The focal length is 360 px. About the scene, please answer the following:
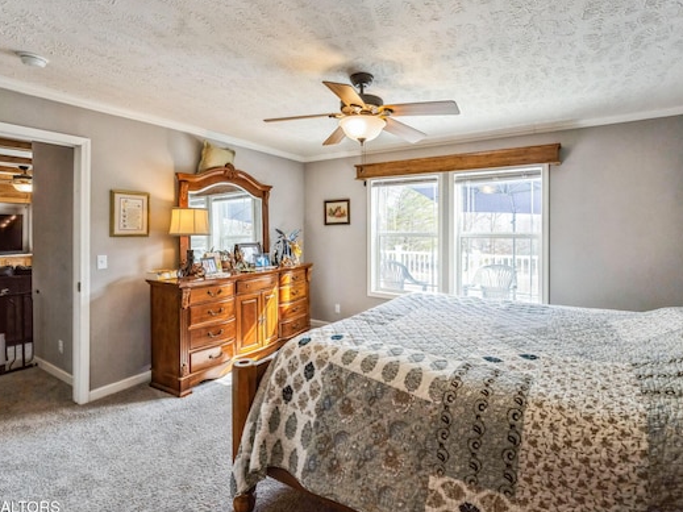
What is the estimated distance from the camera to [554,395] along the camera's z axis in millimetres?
1264

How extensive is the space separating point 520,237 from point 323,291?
8.76 feet

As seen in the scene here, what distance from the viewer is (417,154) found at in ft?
14.0

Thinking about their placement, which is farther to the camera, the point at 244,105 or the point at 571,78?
the point at 244,105

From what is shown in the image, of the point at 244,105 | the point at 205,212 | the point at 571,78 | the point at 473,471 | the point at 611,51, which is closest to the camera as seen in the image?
the point at 473,471

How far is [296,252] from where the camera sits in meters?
4.65

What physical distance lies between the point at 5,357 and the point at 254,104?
3.68 metres

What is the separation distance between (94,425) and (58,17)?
2593 millimetres

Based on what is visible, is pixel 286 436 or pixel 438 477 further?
pixel 286 436

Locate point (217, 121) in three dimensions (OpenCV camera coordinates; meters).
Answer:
(-1.19, -1.31, 3.57)

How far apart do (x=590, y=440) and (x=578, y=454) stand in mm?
59

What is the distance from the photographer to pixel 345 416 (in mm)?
1559

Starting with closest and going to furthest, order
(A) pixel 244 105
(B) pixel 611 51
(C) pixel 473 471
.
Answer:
(C) pixel 473 471 → (B) pixel 611 51 → (A) pixel 244 105

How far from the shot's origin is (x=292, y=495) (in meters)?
1.98

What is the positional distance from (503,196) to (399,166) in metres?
1.25

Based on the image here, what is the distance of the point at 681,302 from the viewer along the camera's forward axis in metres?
3.00

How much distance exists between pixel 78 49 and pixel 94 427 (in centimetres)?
251

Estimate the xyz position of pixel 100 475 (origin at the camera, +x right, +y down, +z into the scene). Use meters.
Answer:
(-1.37, 1.26, 2.18)

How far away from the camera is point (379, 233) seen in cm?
475

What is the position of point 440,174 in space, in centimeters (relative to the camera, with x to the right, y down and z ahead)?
(116, -96, 415)

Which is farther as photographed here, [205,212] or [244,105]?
[205,212]

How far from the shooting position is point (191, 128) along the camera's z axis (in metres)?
3.75

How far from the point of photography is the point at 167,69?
246cm
